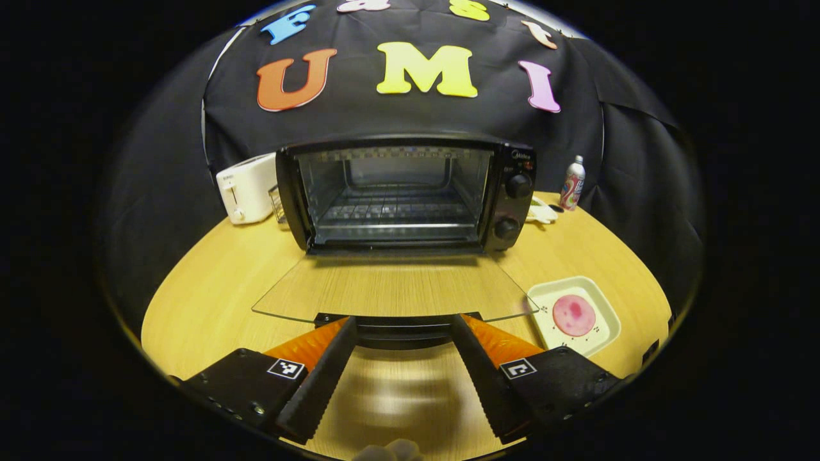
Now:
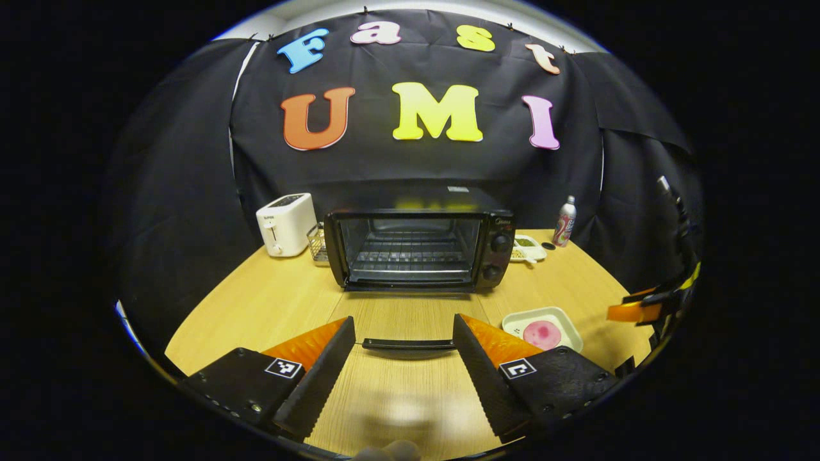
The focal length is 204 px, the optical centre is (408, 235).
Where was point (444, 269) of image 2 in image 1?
[441, 224]
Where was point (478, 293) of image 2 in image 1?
[488, 257]
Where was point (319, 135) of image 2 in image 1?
[295, 94]
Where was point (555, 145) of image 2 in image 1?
[555, 108]
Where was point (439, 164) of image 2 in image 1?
[428, 119]
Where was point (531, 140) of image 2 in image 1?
[530, 101]
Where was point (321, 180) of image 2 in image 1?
[295, 140]
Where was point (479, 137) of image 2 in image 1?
[473, 93]
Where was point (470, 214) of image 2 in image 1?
[476, 143]
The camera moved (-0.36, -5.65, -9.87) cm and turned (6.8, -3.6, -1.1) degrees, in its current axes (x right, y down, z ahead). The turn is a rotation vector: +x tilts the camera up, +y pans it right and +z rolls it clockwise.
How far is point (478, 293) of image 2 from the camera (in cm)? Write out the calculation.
Same point in image 1: (488, 257)
Lens distortion: too large to triangulate
Estimated depth: about 37.8 cm
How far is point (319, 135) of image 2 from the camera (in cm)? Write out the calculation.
Same point in image 1: (295, 94)
Lens distortion: too large to triangulate
Estimated depth: about 61.2 cm
